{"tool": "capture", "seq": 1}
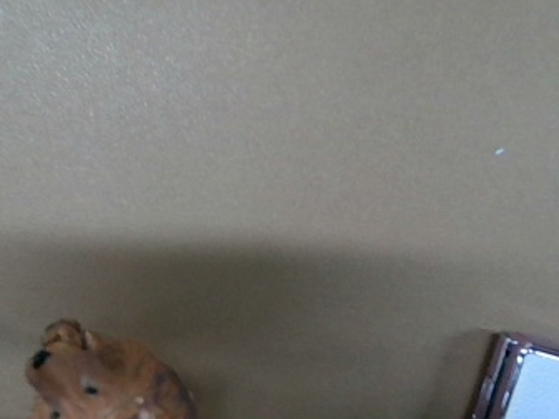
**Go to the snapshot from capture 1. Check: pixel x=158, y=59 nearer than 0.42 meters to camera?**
Yep.

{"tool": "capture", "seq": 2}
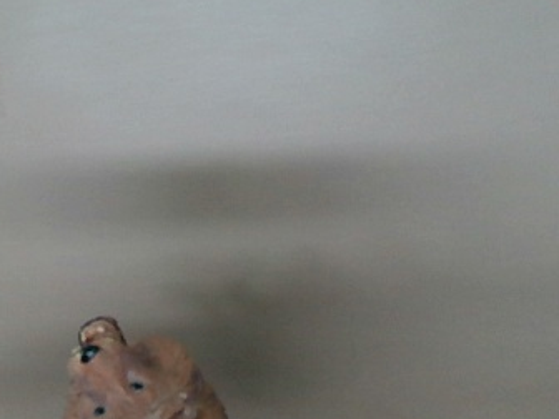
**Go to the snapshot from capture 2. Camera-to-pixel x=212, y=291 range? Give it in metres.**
0.313 meters.

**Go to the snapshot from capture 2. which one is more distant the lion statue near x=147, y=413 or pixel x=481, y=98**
Pixel x=481, y=98.

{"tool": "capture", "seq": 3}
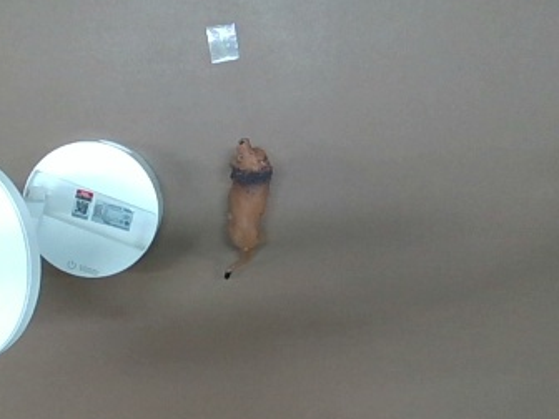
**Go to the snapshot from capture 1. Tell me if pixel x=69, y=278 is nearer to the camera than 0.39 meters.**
Yep.

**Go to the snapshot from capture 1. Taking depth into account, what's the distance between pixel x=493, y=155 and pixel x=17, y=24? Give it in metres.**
0.142 meters.

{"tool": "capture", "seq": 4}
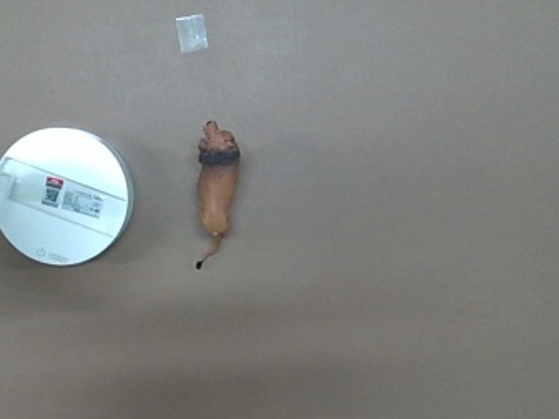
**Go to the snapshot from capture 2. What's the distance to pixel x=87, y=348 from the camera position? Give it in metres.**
0.132 meters.

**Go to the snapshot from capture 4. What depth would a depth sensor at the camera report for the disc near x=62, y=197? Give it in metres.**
0.531 meters.

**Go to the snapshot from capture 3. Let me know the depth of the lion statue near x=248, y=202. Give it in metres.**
0.522 meters.

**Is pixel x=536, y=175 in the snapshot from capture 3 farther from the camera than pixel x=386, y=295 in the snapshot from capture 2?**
Yep.

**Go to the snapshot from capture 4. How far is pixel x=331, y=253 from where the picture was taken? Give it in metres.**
0.587 meters.

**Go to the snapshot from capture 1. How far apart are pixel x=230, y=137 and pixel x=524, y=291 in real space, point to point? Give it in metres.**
0.101 meters.

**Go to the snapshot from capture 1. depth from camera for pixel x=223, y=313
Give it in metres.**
0.187 meters.

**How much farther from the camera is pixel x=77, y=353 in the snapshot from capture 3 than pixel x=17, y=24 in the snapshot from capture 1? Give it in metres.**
0.414 meters.

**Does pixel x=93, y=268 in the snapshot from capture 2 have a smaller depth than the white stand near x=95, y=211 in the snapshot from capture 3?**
Yep.

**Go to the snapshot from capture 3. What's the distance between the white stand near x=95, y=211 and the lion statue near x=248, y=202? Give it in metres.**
0.133 meters.

